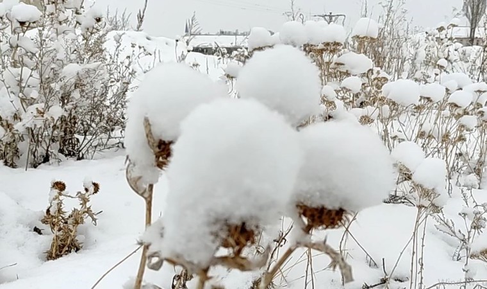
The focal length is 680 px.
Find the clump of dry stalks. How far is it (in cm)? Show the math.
Location: (68, 221)
Opposite edges: (55, 259), (85, 182)
Apparent size = √((85 − 55)² + (259 − 182)²) = 83 px
Real size ≈ 22.7 cm
Distance = focal length × real size ÷ apparent size = 680 × 22.7 ÷ 83 = 186.0 cm
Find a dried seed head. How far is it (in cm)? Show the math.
Location: (322, 216)
Opposite edges: (298, 212), (348, 220)
Apparent size = √((348 − 298)² + (220 − 212)²) = 51 px
Real size ≈ 4.2 cm
Distance = focal length × real size ÷ apparent size = 680 × 4.2 ÷ 51 = 56.0 cm
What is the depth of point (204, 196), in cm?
51.0
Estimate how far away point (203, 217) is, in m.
0.516
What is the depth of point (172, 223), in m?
0.525
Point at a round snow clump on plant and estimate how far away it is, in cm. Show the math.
Location: (227, 176)
Opposite edges: (169, 257), (270, 110)
Apparent size = √((270 − 169)² + (257 − 110)²) = 178 px
Real size ≈ 13.3 cm
Distance = focal length × real size ÷ apparent size = 680 × 13.3 ÷ 178 = 50.8 cm
